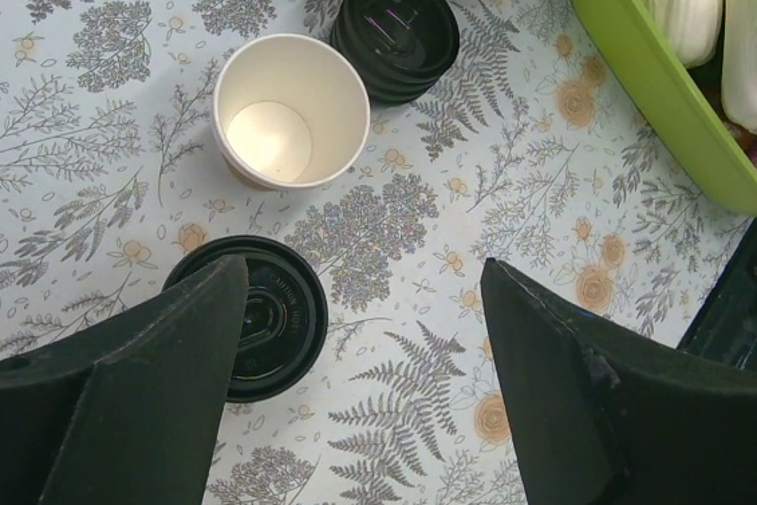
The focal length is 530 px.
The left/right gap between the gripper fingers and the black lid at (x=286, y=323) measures 4.2cm left.
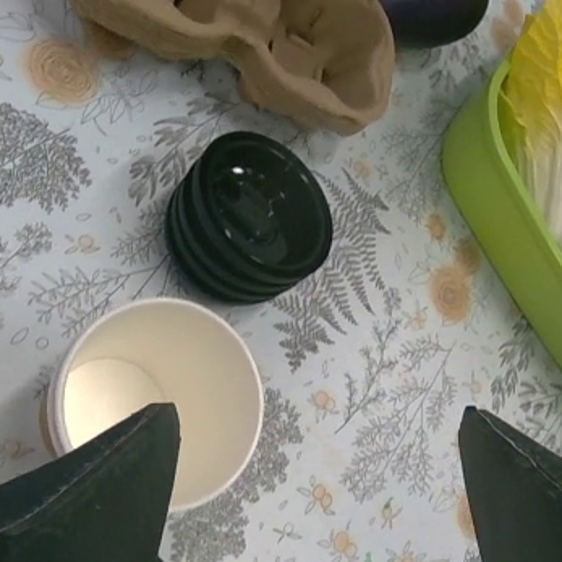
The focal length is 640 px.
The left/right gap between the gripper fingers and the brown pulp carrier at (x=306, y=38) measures 1.3cm left.
